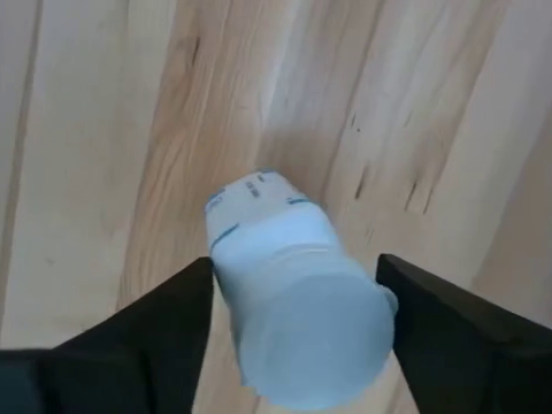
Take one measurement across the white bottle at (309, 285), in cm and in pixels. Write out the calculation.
Actual size ≈ 3.5 cm
Edges: (229, 306), (364, 271)
Size in pixels = √((364 − 229)² + (306 − 271)²) = 139 px
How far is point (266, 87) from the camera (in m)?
0.150
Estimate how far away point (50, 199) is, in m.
0.147
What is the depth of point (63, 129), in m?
0.141
